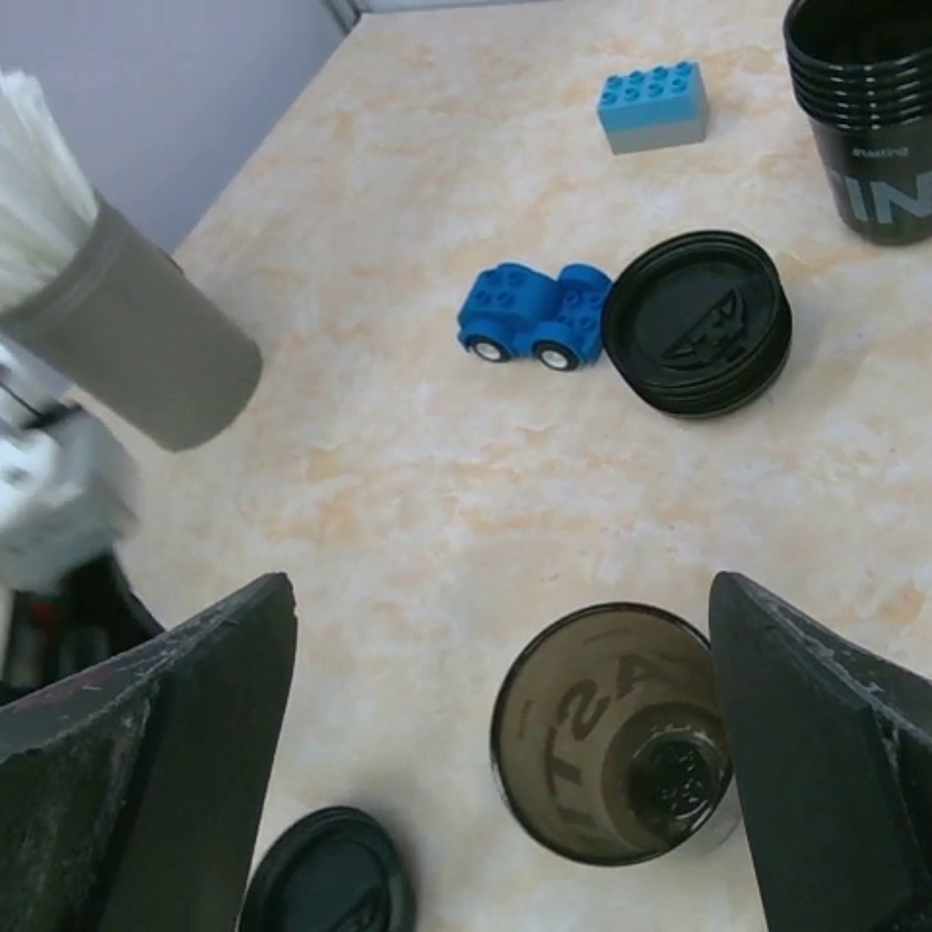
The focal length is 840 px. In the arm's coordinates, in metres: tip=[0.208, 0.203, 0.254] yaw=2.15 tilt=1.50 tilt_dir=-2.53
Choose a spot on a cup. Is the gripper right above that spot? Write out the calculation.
Cup: pixel (606, 723)
Where the gripper would land: (754, 854)
Error right in the picture ≈ -0.044 m
Error up in the picture ≈ 0.046 m
Picture right, in the arm's axes = (cos(yaw), sin(yaw)) = (cos(2.15), sin(2.15)) = (-0.547, 0.837)
Picture up, in the arm's axes = (-sin(yaw), cos(yaw)) = (-0.837, -0.547)
Move = error right * picture right + error up * picture up = -0.044 * (-0.547, 0.837) + 0.046 * (-0.837, -0.547) = (-0.014, -0.062) m
Target = tip + move = (0.208, 0.203) + (-0.014, -0.062) = (0.194, 0.141) m
Length of the move = sqrt((-0.014)^2 + (-0.062)^2) = 0.064 m
Lined up (within 0.02 m)? 0.064 >= 0.02, so no
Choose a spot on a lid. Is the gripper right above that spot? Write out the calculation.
Lid: pixel (698, 315)
Where the gripper would land: (754, 854)
Error right in the picture ≈ 0.020 m (measured parallel to the ground, though from here the point appears left of the landing spot)
Error up in the picture ≈ 0.246 m
Picture right, in the arm's axes = (cos(yaw), sin(yaw)) = (cos(2.15), sin(2.15)) = (-0.547, 0.837)
Picture up, in the arm's axes = (-sin(yaw), cos(yaw)) = (-0.837, -0.547)
Move = error right * picture right + error up * picture up = 0.020 * (-0.547, 0.837) + 0.246 * (-0.837, -0.547) = (-0.217, -0.118) m
Target = tip + move = (0.208, 0.203) + (-0.217, -0.118) = (-0.009, 0.085) m
Length of the move = sqrt((-0.217)^2 + (-0.118)^2) = 0.247 m
Lined up (within 0.02 m)? 0.247 >= 0.02, so no
